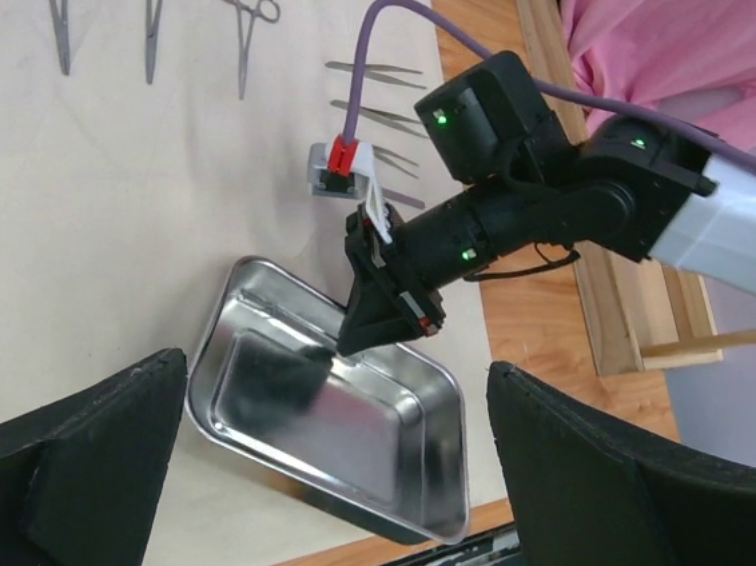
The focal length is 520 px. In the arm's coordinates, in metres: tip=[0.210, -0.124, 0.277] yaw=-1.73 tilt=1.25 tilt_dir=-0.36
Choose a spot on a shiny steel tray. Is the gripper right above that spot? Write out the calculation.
Shiny steel tray: at (365, 426)
Going straight down, the gripper lands at: (145, 427)
Error right in the image ≈ 0.184 m
Error up in the image ≈ 0.013 m
Image right, in the arm's axes = (cos(yaw), sin(yaw)) = (cos(-1.73), sin(-1.73)) = (-0.159, -0.987)
Image up, in the arm's axes = (-sin(yaw), cos(yaw)) = (0.987, -0.159)
Move = error right * image right + error up * image up = 0.184 * (-0.159, -0.987) + 0.013 * (0.987, -0.159) = (-0.016, -0.184) m
Goal = tip + move = (0.210, -0.124) + (-0.016, -0.184) = (0.194, -0.308) m
Distance to move = sqrt((-0.016)^2 + (-0.184)^2) = 0.185 m
Lined up (within 0.02 m)? 0.185 >= 0.02, so no
